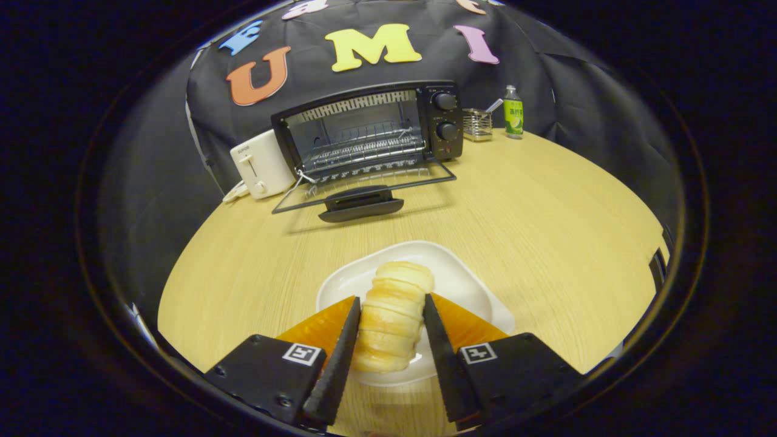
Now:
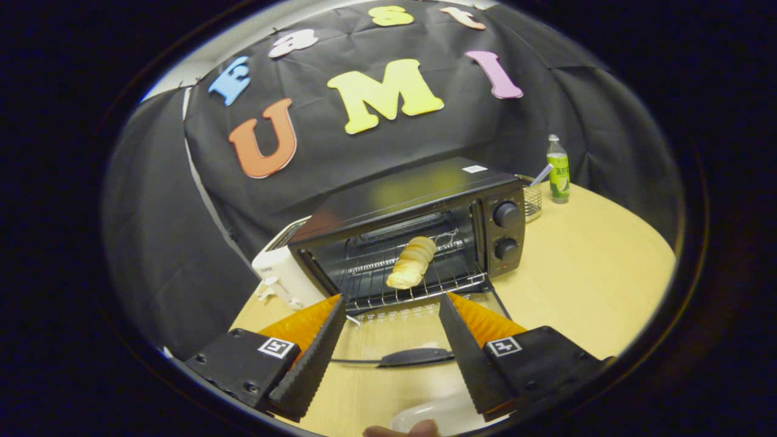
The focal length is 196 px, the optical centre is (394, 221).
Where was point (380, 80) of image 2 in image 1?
[371, 36]
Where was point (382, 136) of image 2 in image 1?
[362, 75]
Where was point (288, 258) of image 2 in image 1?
[267, 134]
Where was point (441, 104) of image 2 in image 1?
[419, 57]
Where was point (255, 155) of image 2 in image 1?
[247, 88]
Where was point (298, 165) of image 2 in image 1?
[284, 94]
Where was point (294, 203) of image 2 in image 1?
hidden
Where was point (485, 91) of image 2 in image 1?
[463, 54]
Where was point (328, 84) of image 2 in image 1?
[325, 36]
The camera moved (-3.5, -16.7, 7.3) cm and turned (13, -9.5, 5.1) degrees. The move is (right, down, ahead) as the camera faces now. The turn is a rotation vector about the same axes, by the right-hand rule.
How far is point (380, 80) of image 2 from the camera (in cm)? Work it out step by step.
Match in image 1: (371, 36)
Lens distortion: too large to triangulate
Estimated depth ≈ 50.8 cm
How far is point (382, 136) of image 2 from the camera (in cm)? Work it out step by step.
Match in image 1: (362, 75)
Lens distortion: too large to triangulate
Estimated depth ≈ 57.7 cm
